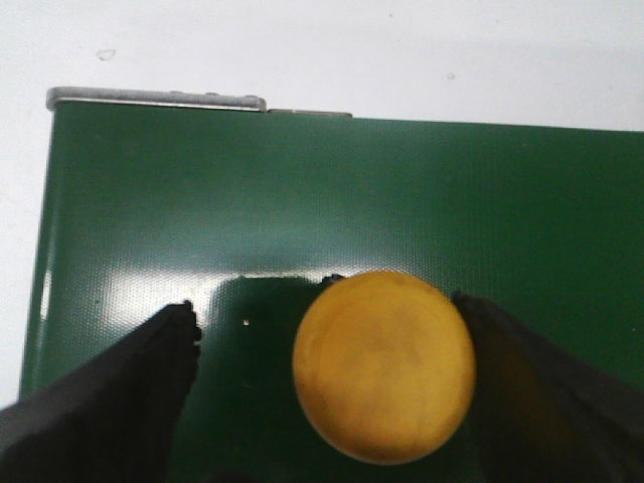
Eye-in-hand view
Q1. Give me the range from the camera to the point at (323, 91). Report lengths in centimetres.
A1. Depth: 26.0 centimeters.

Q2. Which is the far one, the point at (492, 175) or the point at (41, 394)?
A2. Probably the point at (492, 175).

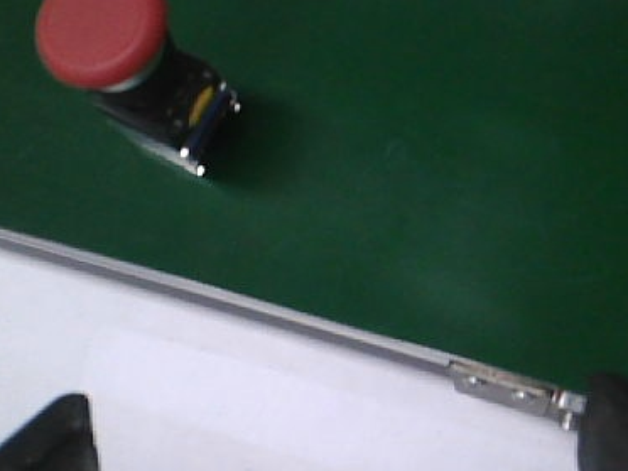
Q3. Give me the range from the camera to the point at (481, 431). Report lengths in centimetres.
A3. Depth: 32.3 centimeters.

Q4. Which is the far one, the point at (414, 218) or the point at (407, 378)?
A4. Probably the point at (407, 378).

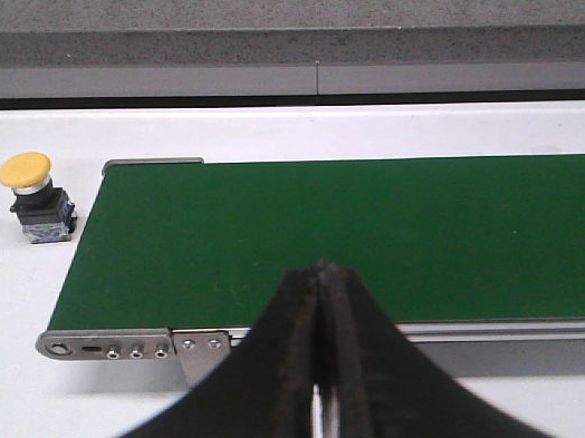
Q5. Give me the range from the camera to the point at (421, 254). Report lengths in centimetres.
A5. Depth: 37.0 centimeters.

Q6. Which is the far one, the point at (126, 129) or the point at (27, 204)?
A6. Probably the point at (126, 129).

